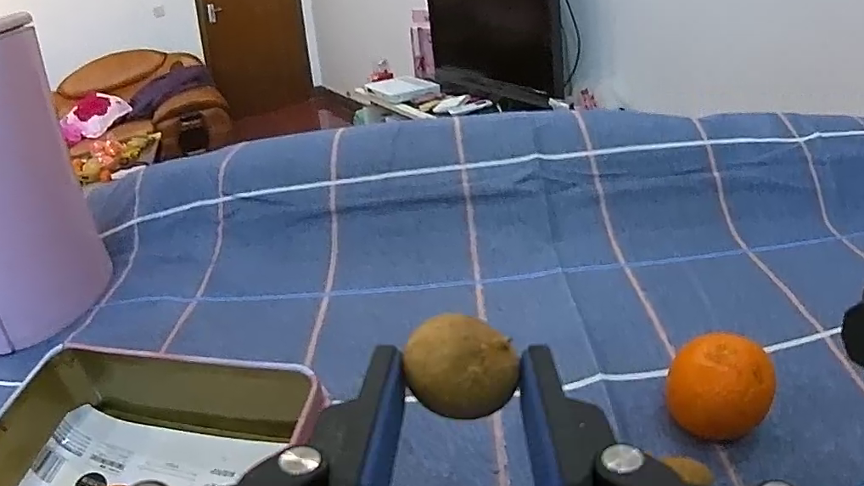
### If the orange at <722, 379> slides left in the image, does the sideways gap between it and the brown kiwi-like fruit at <458, 364> get smaller?
Yes

### Is the orange at <722, 379>'s pixel column index in the image higher than the brown kiwi-like fruit at <458, 364>'s?
Yes

### If the robot turns its camera a little to the left, does the blue checked cloth at <604, 237> move toward the middle of the view?
No

### Is the sign of range_to(the brown kiwi-like fruit at <458, 364>) minus range_to(the orange at <722, 379>) negative or positive?
Negative

### In a horizontally flipped, selfie-style version of this photo, is the blue checked cloth at <604, 237> on the right or left?
Left

